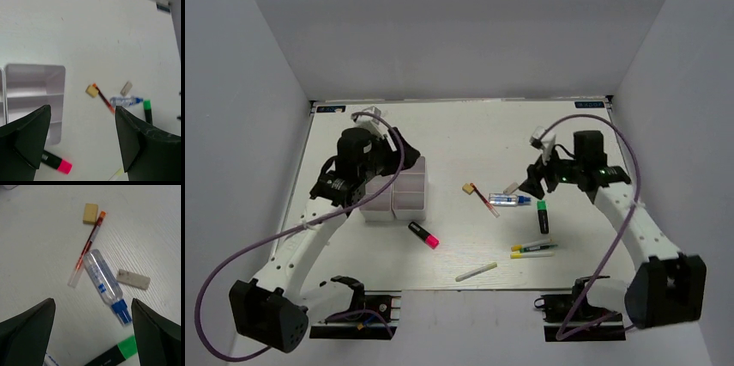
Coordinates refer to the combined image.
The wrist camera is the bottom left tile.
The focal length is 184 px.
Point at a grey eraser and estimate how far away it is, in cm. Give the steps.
Pixel: (134, 279)
Endpoints: (117, 275), (149, 284)
Span in pixels = √((149 − 117)² + (284 − 275)²) = 33 px
Actual span ≈ 5.4 cm
Distance from the camera = focal length × actual span ÷ span in pixels = 184 × 5.4 ÷ 33 = 30.1 cm
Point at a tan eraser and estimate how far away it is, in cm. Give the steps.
Pixel: (90, 213)
Endpoints: (89, 224), (91, 204)
Span in pixels = √((91 − 89)² + (224 − 204)²) = 20 px
Actual span ≈ 3.6 cm
Distance from the camera = focal length × actual span ÷ span in pixels = 184 × 3.6 ÷ 20 = 33.1 cm
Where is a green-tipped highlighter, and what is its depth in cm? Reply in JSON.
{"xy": [110, 358], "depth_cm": 28.4}
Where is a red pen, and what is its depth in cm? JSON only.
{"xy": [86, 250], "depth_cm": 31.8}
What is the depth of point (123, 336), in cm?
30.0
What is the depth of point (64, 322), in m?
0.309
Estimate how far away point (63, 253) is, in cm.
32.4
